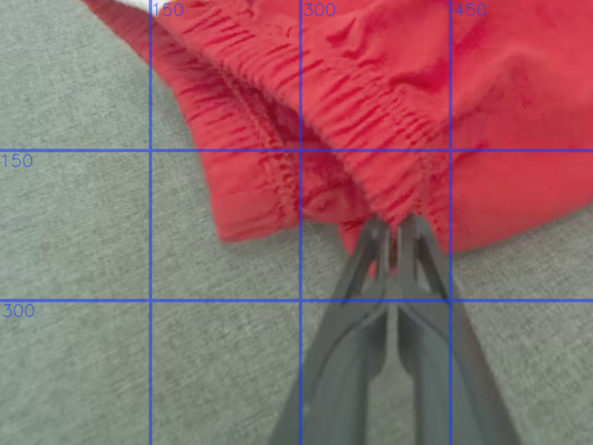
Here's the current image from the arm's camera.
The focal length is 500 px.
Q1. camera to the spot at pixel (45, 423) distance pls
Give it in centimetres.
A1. about 11.7 cm

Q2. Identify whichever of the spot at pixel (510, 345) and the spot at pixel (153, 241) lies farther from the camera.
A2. the spot at pixel (153, 241)

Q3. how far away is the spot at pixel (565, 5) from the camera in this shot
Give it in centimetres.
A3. about 13.0 cm

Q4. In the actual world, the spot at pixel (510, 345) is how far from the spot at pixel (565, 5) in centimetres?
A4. about 9.9 cm

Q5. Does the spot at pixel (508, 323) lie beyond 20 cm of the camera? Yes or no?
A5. no

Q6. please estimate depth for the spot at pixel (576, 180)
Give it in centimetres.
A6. about 11.8 cm

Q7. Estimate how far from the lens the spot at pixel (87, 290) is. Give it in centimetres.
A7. about 13.0 cm

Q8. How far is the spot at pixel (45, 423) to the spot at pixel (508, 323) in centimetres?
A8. about 10.3 cm

